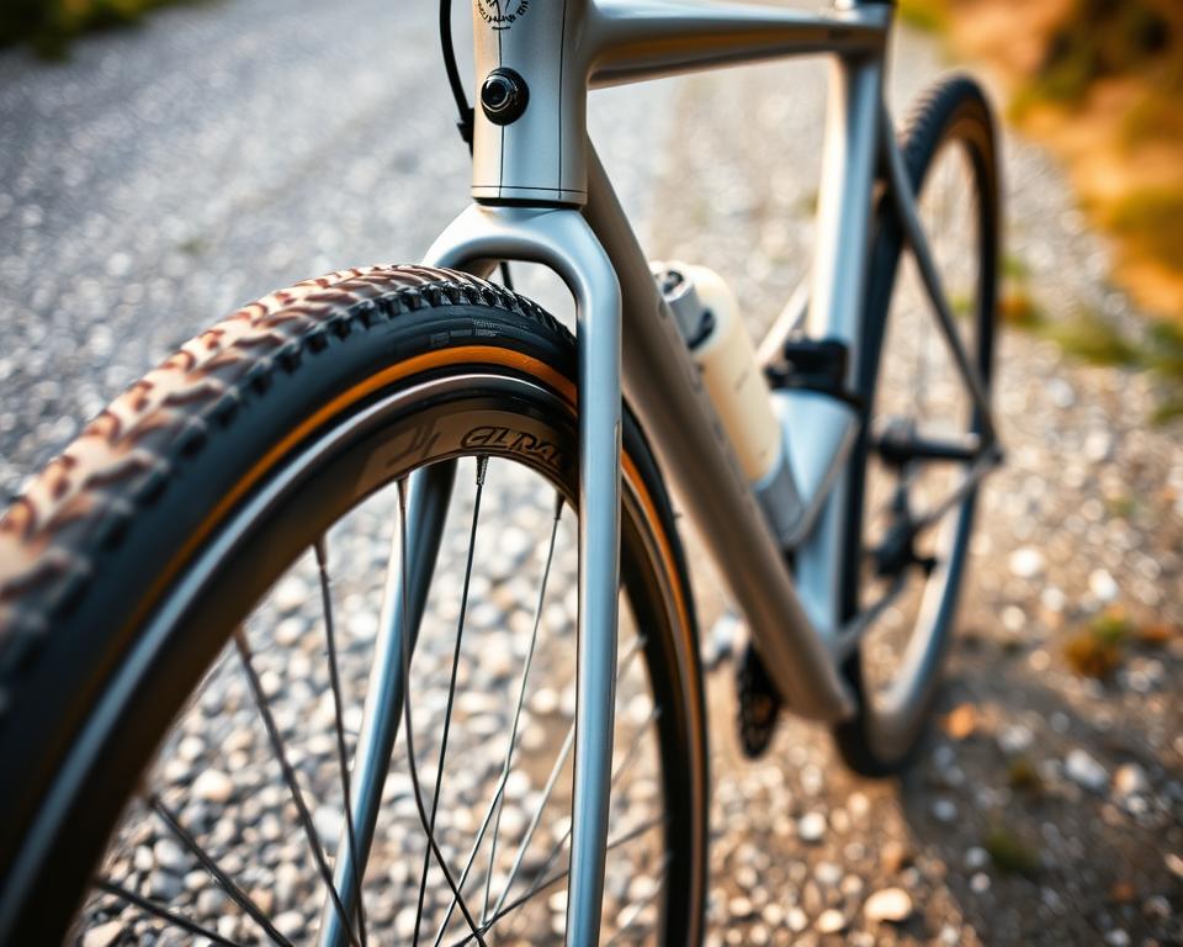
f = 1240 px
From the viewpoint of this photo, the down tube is 0.822 m away.
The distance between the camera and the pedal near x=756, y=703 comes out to 1.019 m.
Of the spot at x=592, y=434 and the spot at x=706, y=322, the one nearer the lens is the spot at x=592, y=434.
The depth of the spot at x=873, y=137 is 1.000 m.
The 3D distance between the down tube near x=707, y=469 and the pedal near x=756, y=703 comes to 0.282 m.
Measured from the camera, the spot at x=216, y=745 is 1.225 m away.
